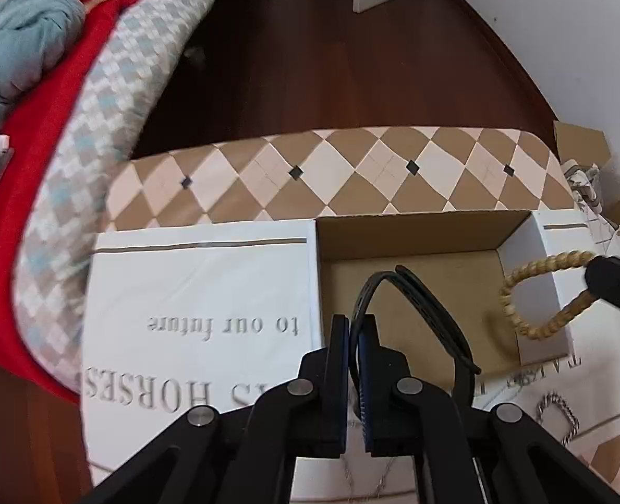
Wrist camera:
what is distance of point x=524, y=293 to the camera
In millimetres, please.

approximately 224 mm

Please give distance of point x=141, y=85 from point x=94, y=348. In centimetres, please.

approximately 42.3 cm

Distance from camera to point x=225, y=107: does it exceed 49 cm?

yes

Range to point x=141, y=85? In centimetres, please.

approximately 44.0 cm

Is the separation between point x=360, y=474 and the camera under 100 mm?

no

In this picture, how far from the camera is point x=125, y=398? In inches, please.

approximately 9.4 in

